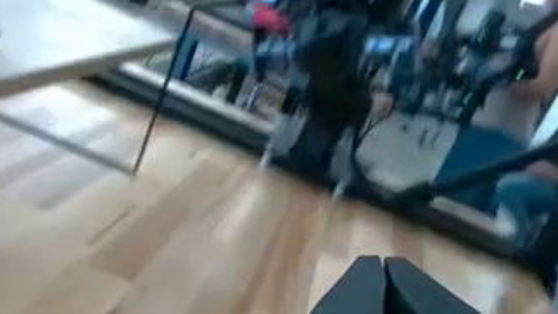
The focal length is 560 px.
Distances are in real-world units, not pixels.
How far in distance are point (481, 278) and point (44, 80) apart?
552mm

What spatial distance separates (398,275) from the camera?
93 mm

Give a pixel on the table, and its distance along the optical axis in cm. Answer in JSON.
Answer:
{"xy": [130, 252], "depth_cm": 45.6}

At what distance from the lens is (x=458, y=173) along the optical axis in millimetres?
746

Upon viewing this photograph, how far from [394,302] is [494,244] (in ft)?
2.48

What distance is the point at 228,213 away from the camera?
23.12 inches

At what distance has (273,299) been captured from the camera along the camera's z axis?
1.526 feet

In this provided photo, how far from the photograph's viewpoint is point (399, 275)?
93 mm

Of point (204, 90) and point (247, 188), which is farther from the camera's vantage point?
point (204, 90)

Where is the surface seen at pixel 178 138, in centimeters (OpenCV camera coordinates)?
(-12.5, -2.2, 73.3)

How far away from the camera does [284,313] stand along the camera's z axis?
451 millimetres

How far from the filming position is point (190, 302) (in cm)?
42.1

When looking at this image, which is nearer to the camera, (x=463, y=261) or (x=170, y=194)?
(x=170, y=194)

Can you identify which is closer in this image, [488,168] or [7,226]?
[7,226]

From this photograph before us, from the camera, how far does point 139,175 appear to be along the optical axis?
1.942ft

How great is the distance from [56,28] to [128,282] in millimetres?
188

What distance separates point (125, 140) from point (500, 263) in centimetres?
52.3

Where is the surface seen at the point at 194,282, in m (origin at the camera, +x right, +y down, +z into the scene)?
(-0.066, 0.100, 0.450)
